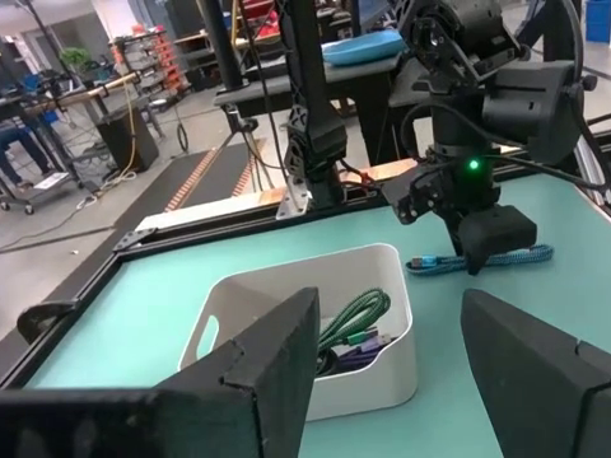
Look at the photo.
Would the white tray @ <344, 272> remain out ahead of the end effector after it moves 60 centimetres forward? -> No.
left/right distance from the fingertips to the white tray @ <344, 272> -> 24 millimetres to the left.
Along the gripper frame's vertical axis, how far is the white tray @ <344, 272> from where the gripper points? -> 148 millimetres down.
